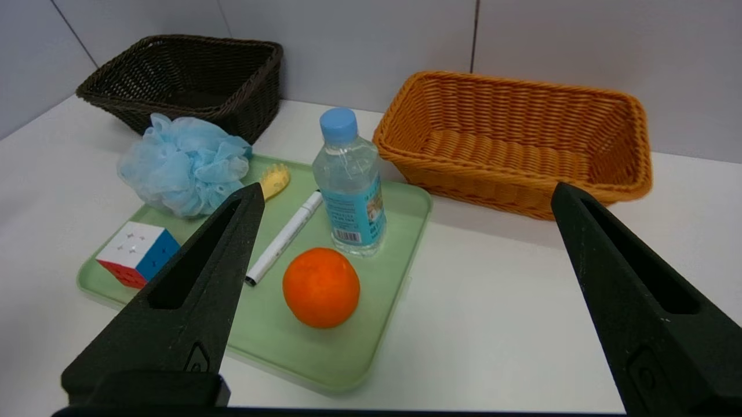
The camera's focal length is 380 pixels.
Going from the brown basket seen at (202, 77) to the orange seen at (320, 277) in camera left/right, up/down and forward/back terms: 10.8 in right, 12.3 in down and 14.3 in back.
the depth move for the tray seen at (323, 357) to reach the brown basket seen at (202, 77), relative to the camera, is farther
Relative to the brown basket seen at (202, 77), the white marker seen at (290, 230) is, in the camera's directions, 8.7 in right, 10.9 in down and 9.5 in back.
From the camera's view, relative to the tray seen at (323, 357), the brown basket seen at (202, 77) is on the left.
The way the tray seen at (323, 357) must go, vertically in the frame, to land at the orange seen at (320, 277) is up.
